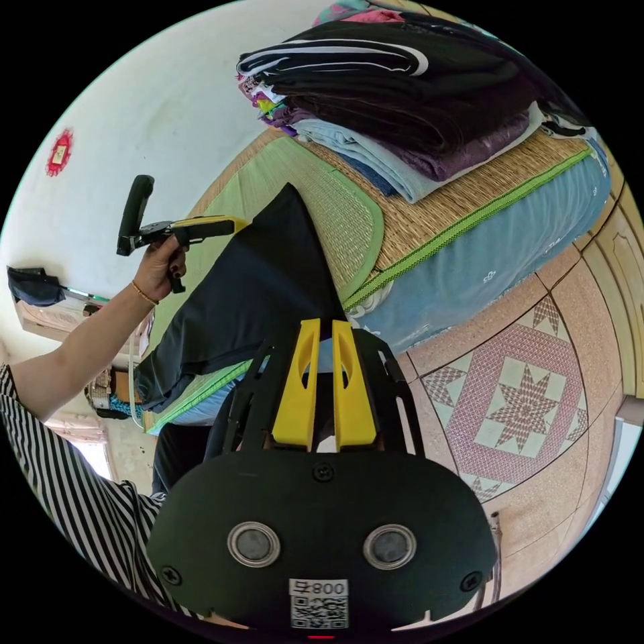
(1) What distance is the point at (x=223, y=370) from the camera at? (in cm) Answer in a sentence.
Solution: Relative to the camera, the point at (x=223, y=370) sits at a depth of 31.6 centimeters.
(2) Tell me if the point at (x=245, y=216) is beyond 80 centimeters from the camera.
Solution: no
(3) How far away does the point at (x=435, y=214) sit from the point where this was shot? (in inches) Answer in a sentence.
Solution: The camera is separated from the point at (x=435, y=214) by 6.7 inches.
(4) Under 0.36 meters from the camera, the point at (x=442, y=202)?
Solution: yes
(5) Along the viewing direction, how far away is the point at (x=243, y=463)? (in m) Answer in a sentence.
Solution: The z-distance from the camera to the point at (x=243, y=463) is 0.045 meters.
